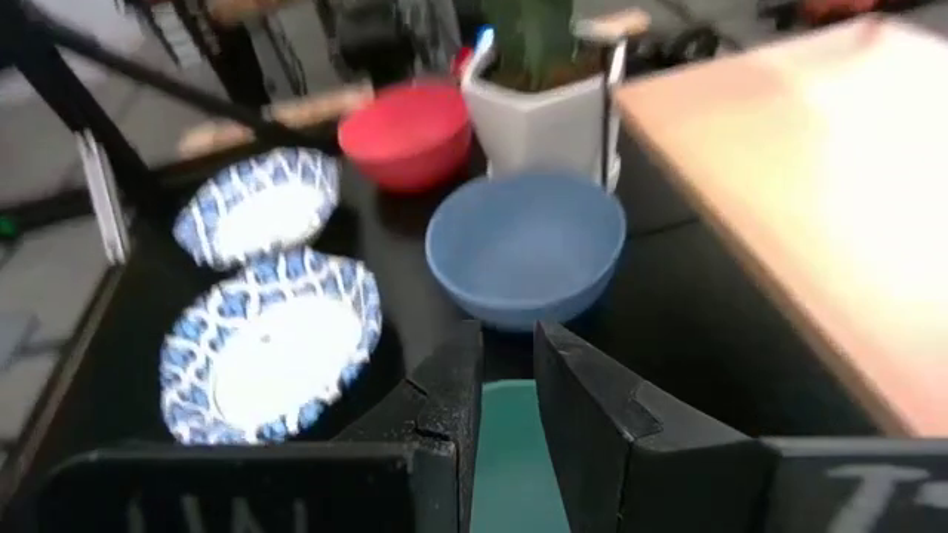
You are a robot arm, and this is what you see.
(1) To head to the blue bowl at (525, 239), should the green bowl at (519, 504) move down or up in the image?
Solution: up
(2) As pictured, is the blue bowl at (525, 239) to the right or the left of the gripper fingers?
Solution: right
